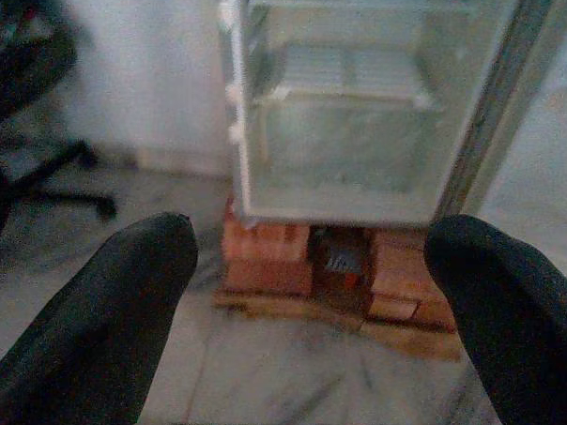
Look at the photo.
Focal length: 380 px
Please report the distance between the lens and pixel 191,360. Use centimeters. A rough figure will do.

83 cm

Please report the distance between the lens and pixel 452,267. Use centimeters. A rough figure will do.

9 cm

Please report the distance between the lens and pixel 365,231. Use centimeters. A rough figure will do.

97 cm

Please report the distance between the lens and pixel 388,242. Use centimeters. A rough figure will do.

85 cm

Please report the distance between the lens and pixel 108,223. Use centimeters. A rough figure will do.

112 cm

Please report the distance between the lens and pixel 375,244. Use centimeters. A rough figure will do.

85 cm

